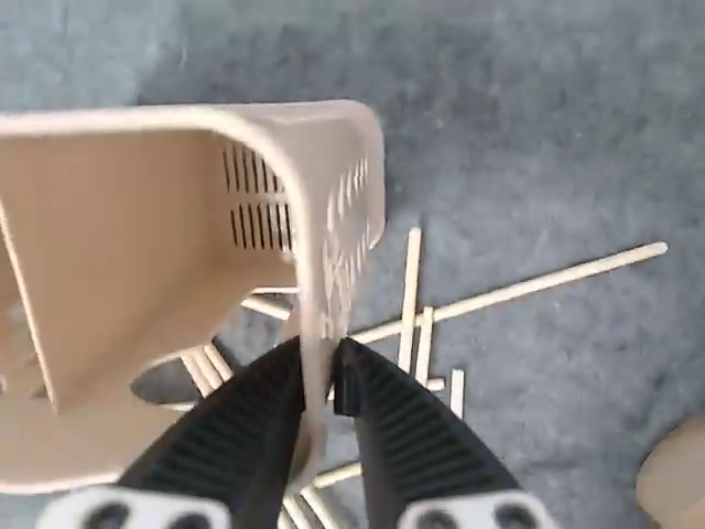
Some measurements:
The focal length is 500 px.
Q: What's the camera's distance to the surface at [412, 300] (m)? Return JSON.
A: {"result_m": 0.247}
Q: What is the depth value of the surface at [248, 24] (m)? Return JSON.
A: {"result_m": 0.251}
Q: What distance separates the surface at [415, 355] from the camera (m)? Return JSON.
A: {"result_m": 0.249}
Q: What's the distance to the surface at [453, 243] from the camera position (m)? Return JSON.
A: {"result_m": 0.243}
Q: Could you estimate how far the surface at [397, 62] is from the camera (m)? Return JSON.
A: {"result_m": 0.241}
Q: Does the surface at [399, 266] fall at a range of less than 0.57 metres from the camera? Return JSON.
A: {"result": true}
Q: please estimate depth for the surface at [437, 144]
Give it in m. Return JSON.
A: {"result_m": 0.240}
